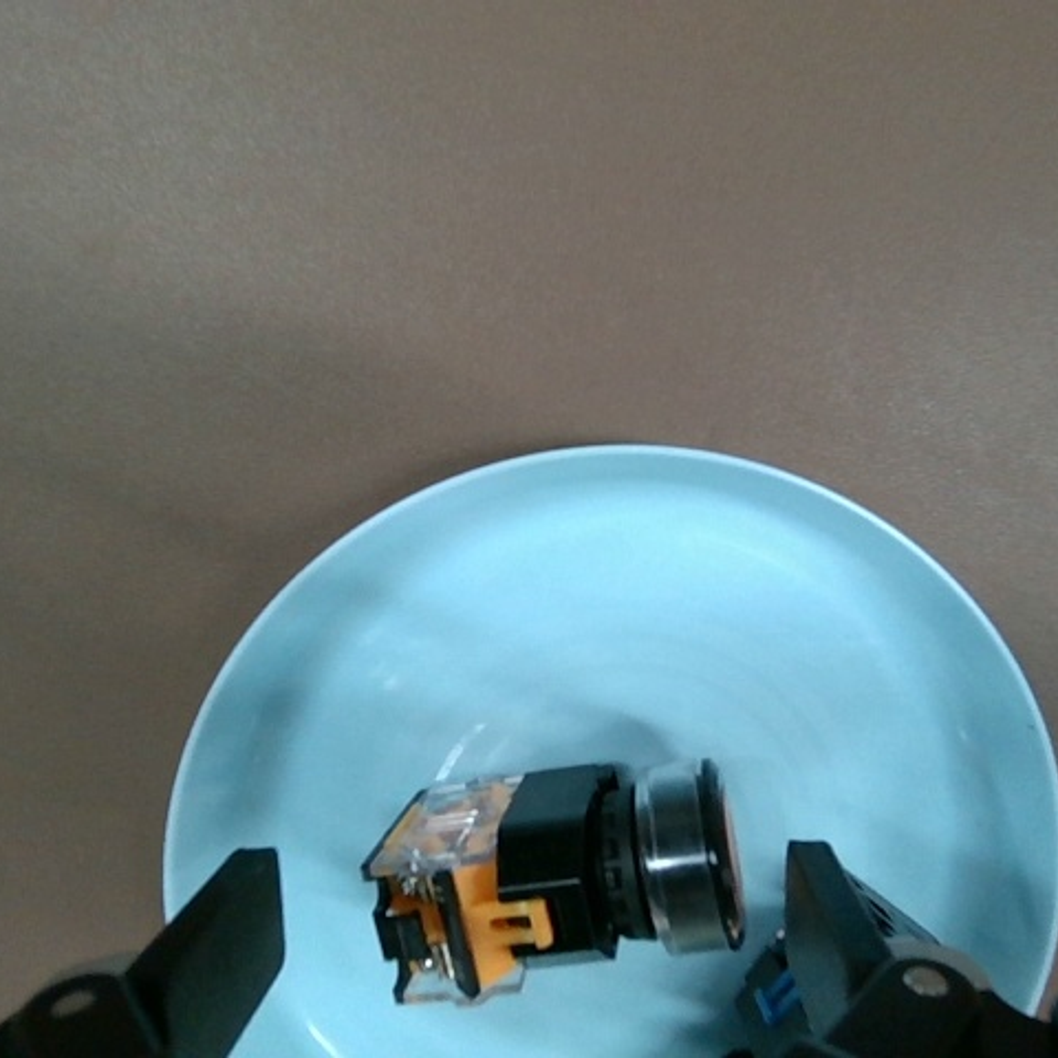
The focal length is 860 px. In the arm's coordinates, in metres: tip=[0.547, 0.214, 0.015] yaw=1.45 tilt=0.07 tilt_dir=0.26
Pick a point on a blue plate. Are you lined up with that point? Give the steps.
Blue plate: pixel (633, 605)
Where the gripper would land: (539, 861)
Error right in the picture ≈ 0.020 m
Error up in the picture ≈ 0.045 m
Picture right, in the arm's axes = (cos(yaw), sin(yaw)) = (cos(1.45), sin(1.45)) = (0.121, 0.993)
Picture up, in the arm's axes = (-sin(yaw), cos(yaw)) = (-0.993, 0.121)
Move = error right * picture right + error up * picture up = 0.020 * (0.121, 0.993) + 0.045 * (-0.993, 0.121) = (-0.042, 0.025) m
Goal = tip + move = (0.547, 0.214) + (-0.042, 0.025) = (0.505, 0.239) m
Length of the move = sqrt((-0.042)^2 + 0.025^2) = 0.049 m
Lined up (within 0.02 m)? 0.049 >= 0.02, so no
